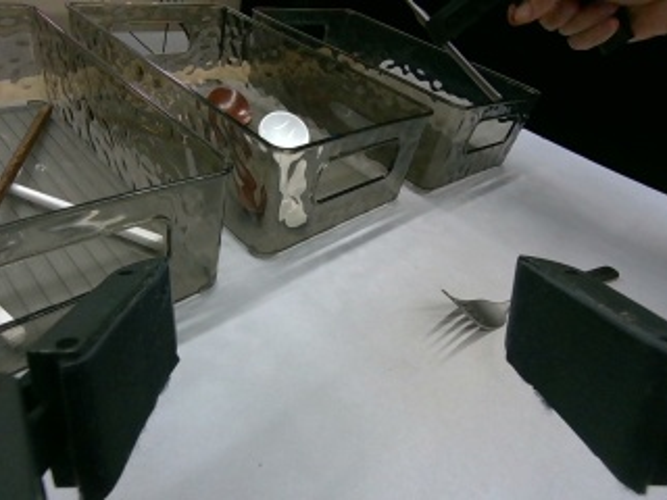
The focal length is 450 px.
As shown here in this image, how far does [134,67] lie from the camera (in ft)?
0.990

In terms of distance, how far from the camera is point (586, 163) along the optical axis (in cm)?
54.0

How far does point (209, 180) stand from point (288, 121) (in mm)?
199

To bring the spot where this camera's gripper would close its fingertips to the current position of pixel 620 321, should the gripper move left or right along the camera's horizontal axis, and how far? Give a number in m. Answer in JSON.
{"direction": "right", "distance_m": 0.042}

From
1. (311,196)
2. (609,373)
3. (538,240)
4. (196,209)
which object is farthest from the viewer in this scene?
(538,240)

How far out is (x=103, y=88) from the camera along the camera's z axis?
27.7 cm

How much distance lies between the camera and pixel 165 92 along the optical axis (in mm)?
284

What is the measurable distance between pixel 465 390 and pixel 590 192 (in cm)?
33.3

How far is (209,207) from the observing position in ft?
0.685

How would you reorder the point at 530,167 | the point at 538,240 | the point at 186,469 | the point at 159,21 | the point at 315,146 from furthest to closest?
the point at 530,167 → the point at 159,21 → the point at 538,240 → the point at 315,146 → the point at 186,469

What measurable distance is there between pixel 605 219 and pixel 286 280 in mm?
330

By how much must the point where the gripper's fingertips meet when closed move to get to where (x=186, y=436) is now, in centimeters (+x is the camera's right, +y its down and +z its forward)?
(-6.3, 6.9, 6.9)

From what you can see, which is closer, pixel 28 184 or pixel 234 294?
pixel 234 294

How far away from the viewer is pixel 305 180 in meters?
0.258

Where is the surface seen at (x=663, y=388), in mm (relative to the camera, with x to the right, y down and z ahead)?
(47, 20, 67)

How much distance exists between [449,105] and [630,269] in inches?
7.79

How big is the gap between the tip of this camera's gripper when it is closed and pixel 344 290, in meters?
0.162

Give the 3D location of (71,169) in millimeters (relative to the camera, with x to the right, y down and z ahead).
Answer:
(-181, -55, 300)

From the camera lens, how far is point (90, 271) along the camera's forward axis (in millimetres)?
235

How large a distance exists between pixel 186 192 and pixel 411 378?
14.5cm

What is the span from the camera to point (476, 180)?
43.9cm

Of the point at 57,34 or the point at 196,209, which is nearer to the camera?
the point at 196,209

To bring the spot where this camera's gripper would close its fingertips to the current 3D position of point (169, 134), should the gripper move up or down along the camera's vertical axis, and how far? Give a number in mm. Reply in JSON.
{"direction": "up", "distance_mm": 70}

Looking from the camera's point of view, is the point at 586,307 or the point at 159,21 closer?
the point at 586,307

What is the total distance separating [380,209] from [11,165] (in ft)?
0.828

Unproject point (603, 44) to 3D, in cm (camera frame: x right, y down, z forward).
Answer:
(21.2, -16.2, 36.7)

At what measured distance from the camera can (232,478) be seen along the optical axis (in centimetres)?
17.4
